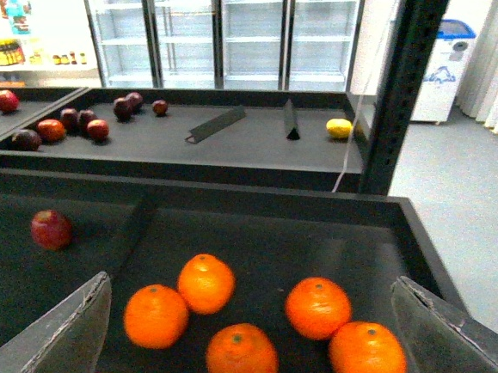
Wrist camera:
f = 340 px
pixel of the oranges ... column 242, row 359
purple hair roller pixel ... Not found
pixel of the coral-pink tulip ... Not in this picture
